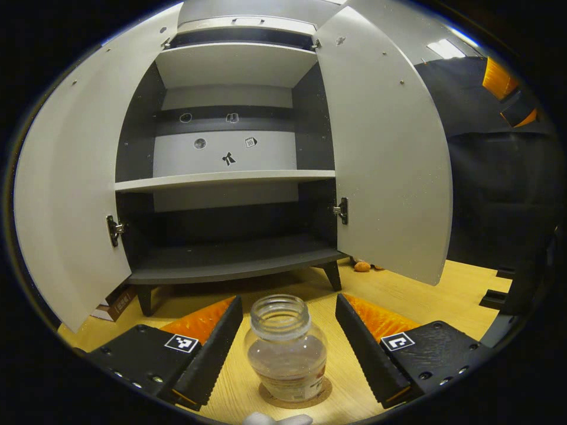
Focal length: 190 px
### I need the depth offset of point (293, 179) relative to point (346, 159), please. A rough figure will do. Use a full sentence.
From the viewpoint, point (293, 179) is farther than point (346, 159) by approximately 58 mm.

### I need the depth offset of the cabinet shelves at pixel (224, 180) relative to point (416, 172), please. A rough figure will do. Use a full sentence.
From the viewpoint, the cabinet shelves at pixel (224, 180) are farther than point (416, 172) by approximately 104 mm.

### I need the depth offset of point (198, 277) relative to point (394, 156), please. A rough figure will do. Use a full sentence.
From the viewpoint, point (198, 277) is farther than point (394, 156) by approximately 62 mm.

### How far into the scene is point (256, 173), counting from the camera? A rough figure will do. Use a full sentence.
The distance from the camera to point (256, 173) comes out to 308 mm.

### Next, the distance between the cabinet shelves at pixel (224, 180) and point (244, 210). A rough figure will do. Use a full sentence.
The straight-line distance between the cabinet shelves at pixel (224, 180) and point (244, 210) is 269 mm.

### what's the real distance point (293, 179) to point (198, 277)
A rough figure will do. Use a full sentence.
In the real scene, point (293, 179) and point (198, 277) are separated by 295 mm, point to point.

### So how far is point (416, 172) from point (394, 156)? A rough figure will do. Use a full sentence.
From point (416, 172) to point (394, 156) it is 47 mm.

